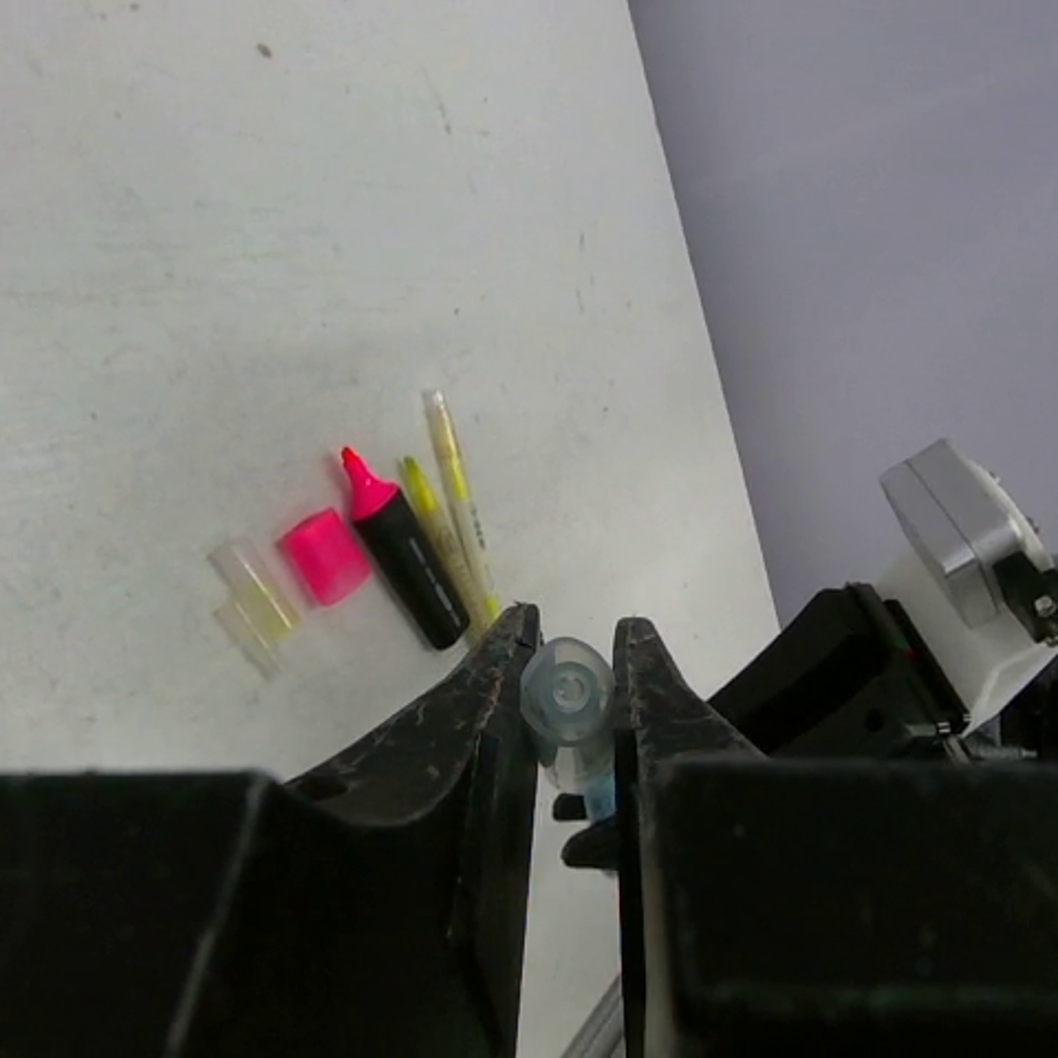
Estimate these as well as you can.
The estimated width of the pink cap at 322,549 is 26 mm.
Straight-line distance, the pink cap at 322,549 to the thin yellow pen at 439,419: 104 mm.
